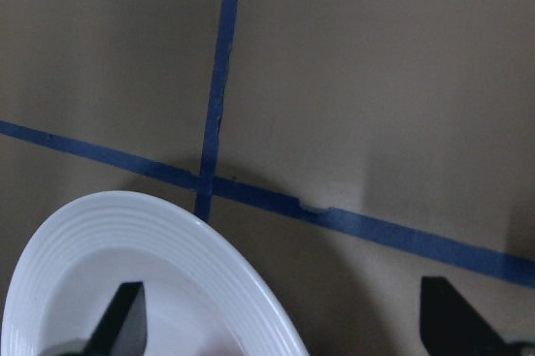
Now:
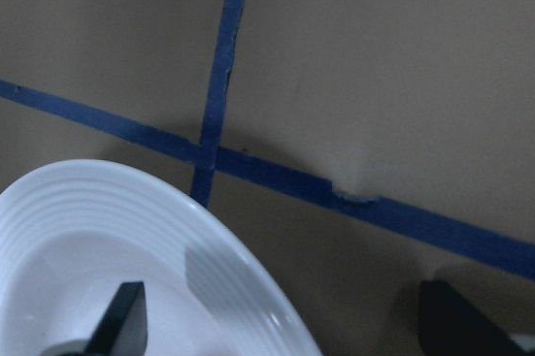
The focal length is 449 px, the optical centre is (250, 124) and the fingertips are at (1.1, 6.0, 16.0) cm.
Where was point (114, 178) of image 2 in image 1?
[134, 203]
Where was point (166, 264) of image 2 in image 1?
[179, 268]
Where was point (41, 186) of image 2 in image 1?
[75, 215]
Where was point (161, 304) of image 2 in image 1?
[176, 304]
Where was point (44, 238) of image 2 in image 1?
[79, 255]
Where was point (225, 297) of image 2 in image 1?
[225, 291]
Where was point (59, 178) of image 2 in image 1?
[89, 207]
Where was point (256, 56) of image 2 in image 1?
[239, 107]
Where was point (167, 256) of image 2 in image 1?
[178, 261]
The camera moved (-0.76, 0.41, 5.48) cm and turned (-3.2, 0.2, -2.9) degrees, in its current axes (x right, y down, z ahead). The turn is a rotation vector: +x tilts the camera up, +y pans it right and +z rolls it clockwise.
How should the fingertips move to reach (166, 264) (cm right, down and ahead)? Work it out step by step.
In image 1: (179, 268)
Lens distortion: small
With the camera's turn undone = (179, 268) rotated by (3.2, -0.2, 2.9) degrees = (172, 237)
Shift in y = 237 - 264 = -27 px
Pixels from centre = 237 - 124 = 113 px
Depth = (focal length * move down - pixels from centre * move ahead) / shift = (449 * 0.41 - 113 * 5.48) / (-27) = (184.09 - 619.24) / (-27) = -435.15 / (-27) = 16.1 cm
Right of the camera = (x - centre x) * depth / focal length = (166 - 250) * 16.1 / 449 = -3.0 cm
Down from the camera = (y - centre y) * depth / focal length = (264 - 124) * 16.1 / 449 = 5.0 cm
Offset = (right, down, depth) - fingertips = (-3.0, 5.0, 16.1) - (1.1, 6.0, 16.0) = (-4.1, -1.0, 0.1) cm
Would the fingertips close on that exact spot? maybe
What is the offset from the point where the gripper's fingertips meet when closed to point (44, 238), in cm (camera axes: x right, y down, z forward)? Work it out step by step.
In image 1: (79, 255)
Lens distortion: small
With the camera's turn undone = (79, 255) rotated by (3.2, -0.2, 2.9) degrees = (74, 220)
Shift in x = 74 - 44 = 30 px
Pixels from centre = 74 - 250 = -176 px
Depth = (focal length * move right - pixels from centre * move ahead) / shift = (449 * (-0.76) - (-176) * 5.48) / 30 = (-341.24 - (-964.48)) / 30 = 623.24 / 30 = 20.8 cm
Right of the camera = (x - centre x) * depth / focal length = (44 - 250) * 20.8 / 449 = -9.5 cm
Down from the camera = (y - centre y) * depth / focal length = (238 - 124) * 20.8 / 449 = 5.3 cm
Offset = (right, down, depth) - fingertips = (-9.5, 5.3, 20.8) - (1.1, 6.0, 16.0) = (-10.6, -0.7, 4.8) cm
Would the fingertips close on that exact spot? no
